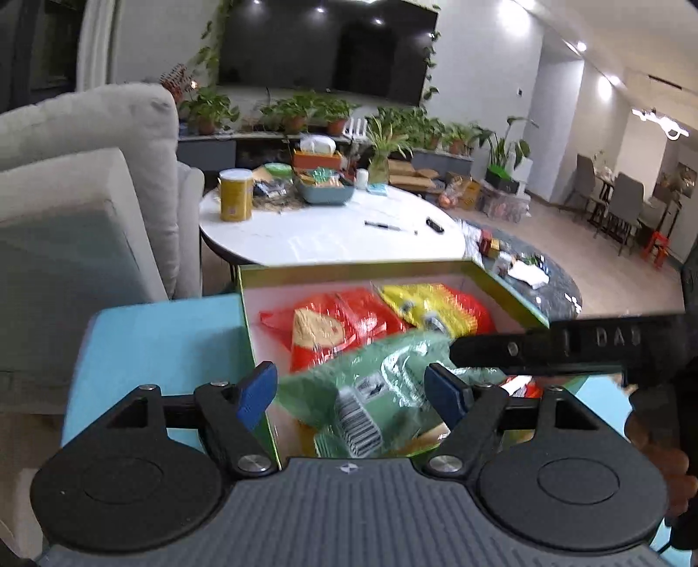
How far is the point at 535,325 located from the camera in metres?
0.30

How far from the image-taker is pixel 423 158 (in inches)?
97.74

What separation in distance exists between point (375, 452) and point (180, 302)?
0.28m

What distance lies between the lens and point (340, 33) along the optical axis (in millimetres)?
1834

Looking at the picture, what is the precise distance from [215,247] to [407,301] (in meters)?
0.52

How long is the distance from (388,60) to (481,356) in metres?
2.67

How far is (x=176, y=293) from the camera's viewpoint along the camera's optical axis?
0.57 meters

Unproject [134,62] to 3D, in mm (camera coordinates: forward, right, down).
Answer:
(1431, -1456, -1562)

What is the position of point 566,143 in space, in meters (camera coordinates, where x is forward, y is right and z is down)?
(3.165, 2.777, -1.893)

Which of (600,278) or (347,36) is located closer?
(347,36)

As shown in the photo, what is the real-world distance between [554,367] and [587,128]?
4.94 m

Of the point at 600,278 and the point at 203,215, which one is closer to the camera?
the point at 203,215

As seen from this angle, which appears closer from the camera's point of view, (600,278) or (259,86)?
(259,86)

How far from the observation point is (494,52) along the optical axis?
2.28 meters

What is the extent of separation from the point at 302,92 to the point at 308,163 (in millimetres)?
1396

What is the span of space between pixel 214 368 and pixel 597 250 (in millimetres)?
3873

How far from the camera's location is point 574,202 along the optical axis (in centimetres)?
377.9

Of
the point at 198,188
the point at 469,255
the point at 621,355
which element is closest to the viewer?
the point at 621,355

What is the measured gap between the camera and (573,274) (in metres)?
2.14

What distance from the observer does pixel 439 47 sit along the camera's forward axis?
2.12m

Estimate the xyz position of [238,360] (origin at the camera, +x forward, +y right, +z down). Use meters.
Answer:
(0.285, -0.102, 0.063)

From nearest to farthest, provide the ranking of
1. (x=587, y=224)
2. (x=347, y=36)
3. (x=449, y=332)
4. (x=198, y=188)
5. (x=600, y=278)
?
(x=449, y=332), (x=198, y=188), (x=347, y=36), (x=600, y=278), (x=587, y=224)

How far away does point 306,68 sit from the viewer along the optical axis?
1.93 m
